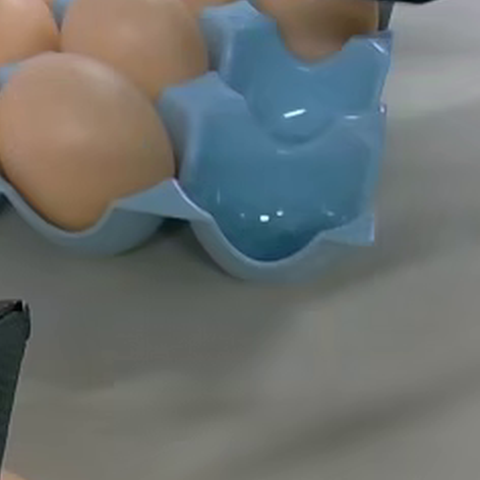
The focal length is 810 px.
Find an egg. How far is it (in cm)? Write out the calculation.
Location: (84, 145)
Opposite edges: (30, 62), (116, 200)
Apparent span = sqrt((116 - 30)^2 + (200 - 62)^2) = 163 px
Physical span ≈ 4.0 cm
Depth = focal length * physical span / apparent span = 810 * 4.0 / 163 = 19.9 cm
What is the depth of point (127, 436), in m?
0.168
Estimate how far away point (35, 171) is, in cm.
18.3
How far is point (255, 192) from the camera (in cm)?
19.8
